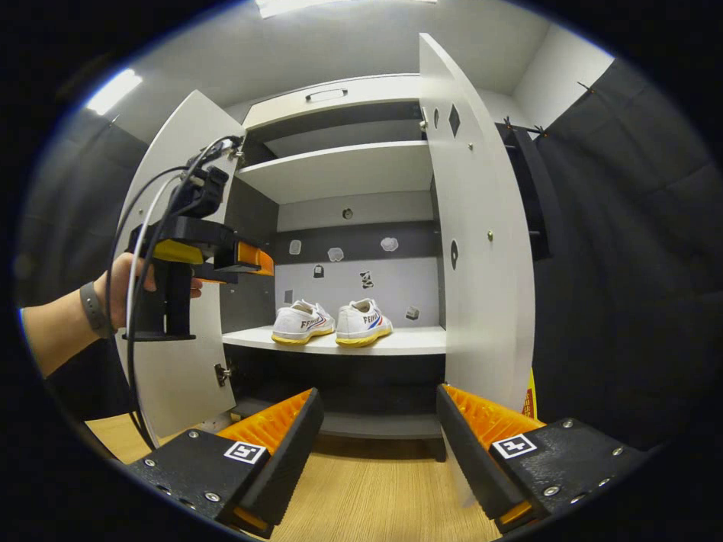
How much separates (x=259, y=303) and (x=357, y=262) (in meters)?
0.317

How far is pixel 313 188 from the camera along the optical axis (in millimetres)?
675

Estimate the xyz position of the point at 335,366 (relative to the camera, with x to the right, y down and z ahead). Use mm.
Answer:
(-78, 308, 648)

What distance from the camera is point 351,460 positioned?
36.4 centimetres

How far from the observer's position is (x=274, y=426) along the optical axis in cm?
9.6

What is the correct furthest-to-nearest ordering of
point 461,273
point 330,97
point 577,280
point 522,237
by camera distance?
point 577,280 → point 330,97 → point 461,273 → point 522,237

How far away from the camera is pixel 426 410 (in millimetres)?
413

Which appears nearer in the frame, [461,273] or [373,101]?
[461,273]

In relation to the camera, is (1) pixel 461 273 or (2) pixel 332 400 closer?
(1) pixel 461 273

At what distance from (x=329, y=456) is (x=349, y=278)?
54.4 cm

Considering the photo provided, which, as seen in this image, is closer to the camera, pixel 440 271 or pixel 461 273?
pixel 461 273

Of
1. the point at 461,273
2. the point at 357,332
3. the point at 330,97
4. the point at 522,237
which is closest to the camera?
the point at 522,237

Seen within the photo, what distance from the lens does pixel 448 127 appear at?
0.826 feet

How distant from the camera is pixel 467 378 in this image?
0.228 metres

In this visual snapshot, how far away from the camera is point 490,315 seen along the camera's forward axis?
7.02 inches

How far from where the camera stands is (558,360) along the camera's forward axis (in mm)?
638

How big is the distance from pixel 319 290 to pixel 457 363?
51.6 centimetres

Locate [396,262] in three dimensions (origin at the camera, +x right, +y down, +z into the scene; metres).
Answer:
(0.102, -0.027, 0.695)

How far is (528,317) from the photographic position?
4.96 inches

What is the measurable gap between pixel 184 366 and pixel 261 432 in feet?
1.281

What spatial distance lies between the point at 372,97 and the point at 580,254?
939 millimetres

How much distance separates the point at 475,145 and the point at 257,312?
66.5 cm

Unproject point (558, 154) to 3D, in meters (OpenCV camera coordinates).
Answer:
(0.926, -0.645, 0.745)
